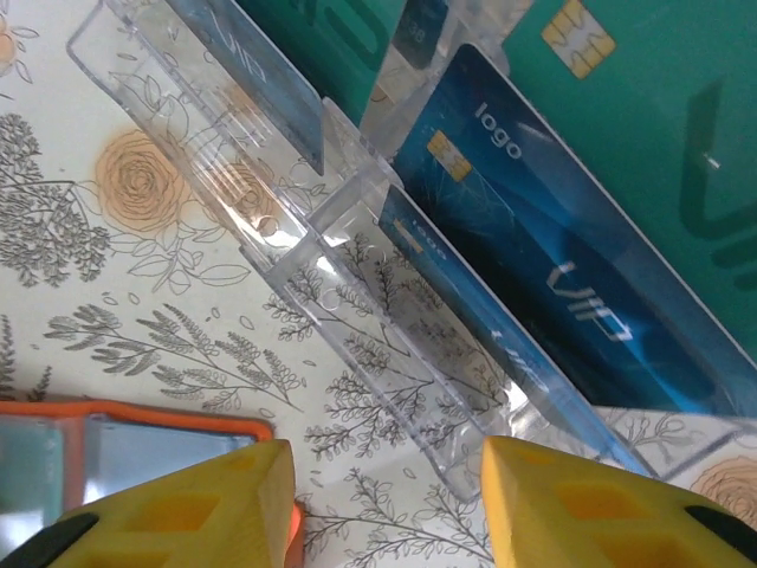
### To get the thin blue credit card located at column 481, row 165 sliding toward the teal card located at column 335, row 40, which side of it do I hit, right or left, camera view?
right

### For the teal card located at column 335, row 40 to have a larger x coordinate than the thin blue credit card located at column 481, row 165, which way must the x-axis increase across the image: right or left?
left

